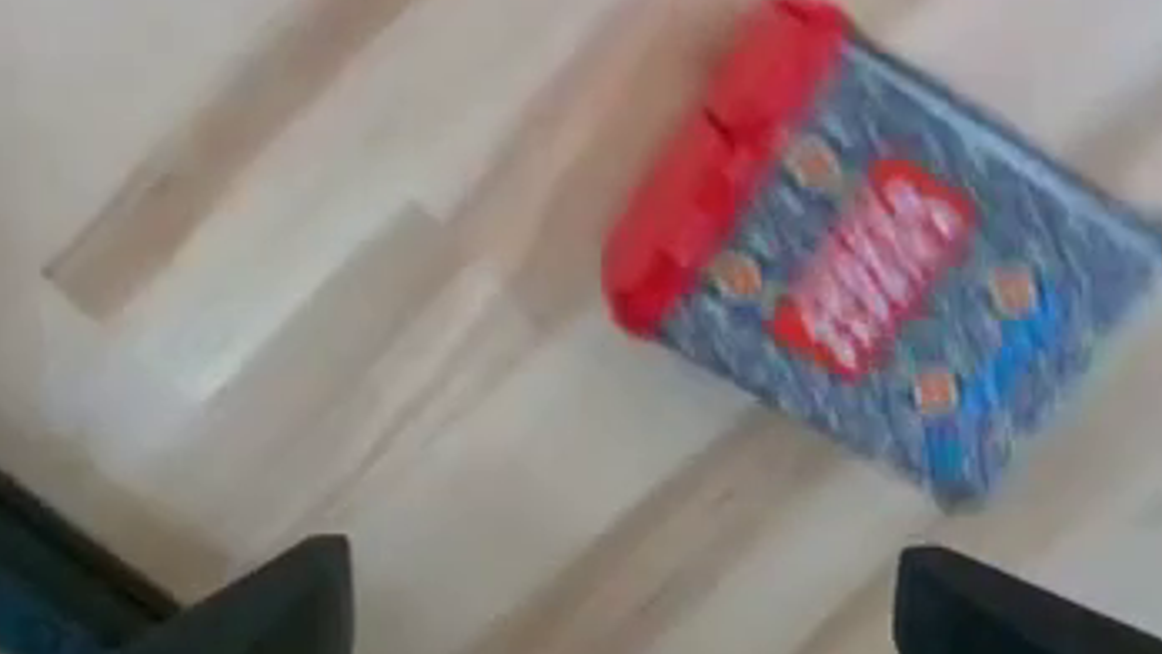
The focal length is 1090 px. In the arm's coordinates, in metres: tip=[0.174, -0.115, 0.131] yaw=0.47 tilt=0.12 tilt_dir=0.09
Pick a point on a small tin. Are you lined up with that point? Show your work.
Small tin: pixel (866, 255)
Going straight down, the gripper lands at: (508, 249)
Gap right in the picture ~ 0.058 m
Gap up in the picture ~ 0.011 m
Picture right, in the arm's axes = (cos(yaw), sin(yaw)) = (cos(0.47), sin(0.47)) = (0.892, 0.453)
Picture up, in the arm's axes = (-sin(yaw), cos(yaw)) = (-0.453, 0.892)
Move = gap right * picture right + gap up * picture up = 0.058 * (0.892, 0.453) + 0.011 * (-0.453, 0.892) = (0.047, 0.036) m
Goal = tip + move = (0.174, -0.115) + (0.047, 0.036) = (0.221, -0.079) m
Distance to move = sqrt(0.047**2 + 0.036**2) = 0.059 m
Lined up (within 0.02 m)? 0.059 >= 0.02, so no
